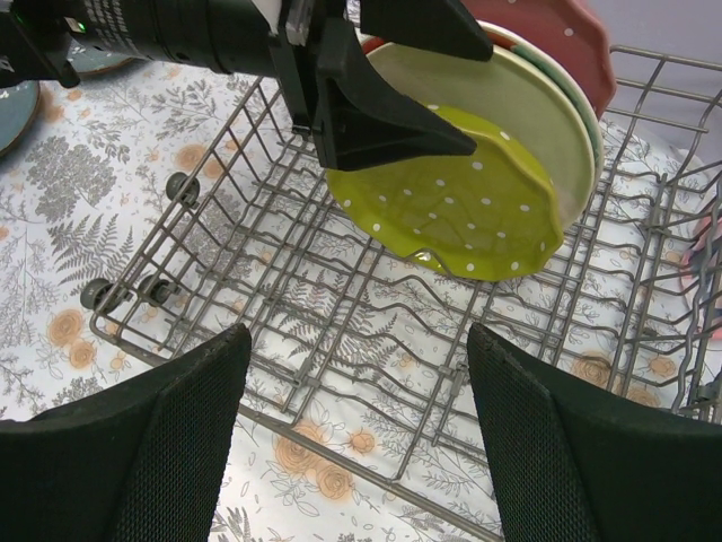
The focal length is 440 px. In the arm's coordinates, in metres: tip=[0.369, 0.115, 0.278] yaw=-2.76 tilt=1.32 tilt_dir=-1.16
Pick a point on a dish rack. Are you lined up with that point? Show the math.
Dish rack: pixel (359, 330)
Spot straight below the gripper: (397, 425)
Offset right in the picture ≈ -0.034 m
Offset up in the picture ≈ 0.088 m
Picture right, in the arm's axes = (cos(yaw), sin(yaw)) = (cos(-2.76), sin(-2.76)) = (-0.928, -0.372)
Picture up, in the arm's axes = (-sin(yaw), cos(yaw)) = (0.372, -0.928)
Move = offset right · picture right + offset up · picture up = -0.034 · (-0.928, -0.372) + 0.088 · (0.372, -0.928) = (0.064, -0.069) m
Target = tip + move = (0.369, 0.115) + (0.064, -0.069) = (0.433, 0.046) m
Distance to move = √(0.064² + (-0.069)²) = 0.094 m
Lined up (within 0.02 m)? 0.094 ≥ 0.02, so no
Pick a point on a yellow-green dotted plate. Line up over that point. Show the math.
Yellow-green dotted plate: pixel (477, 213)
Spot straight below the gripper: (397, 425)
Offset right in the picture ≈ 0.072 m
Offset up in the picture ≈ 0.147 m
Picture right, in the arm's axes = (cos(yaw), sin(yaw)) = (cos(-2.76), sin(-2.76)) = (-0.928, -0.372)
Picture up, in the arm's axes = (-sin(yaw), cos(yaw)) = (0.372, -0.928)
Move = offset right · picture right + offset up · picture up = 0.072 · (-0.928, -0.372) + 0.147 · (0.372, -0.928) = (-0.012, -0.163) m
Target = tip + move = (0.369, 0.115) + (-0.012, -0.163) = (0.357, -0.048) m
Distance to move = √((-0.012)² + (-0.163)²) = 0.163 m
Lined up before the move (within 0.02 m)? 0.163 ≥ 0.02, so no
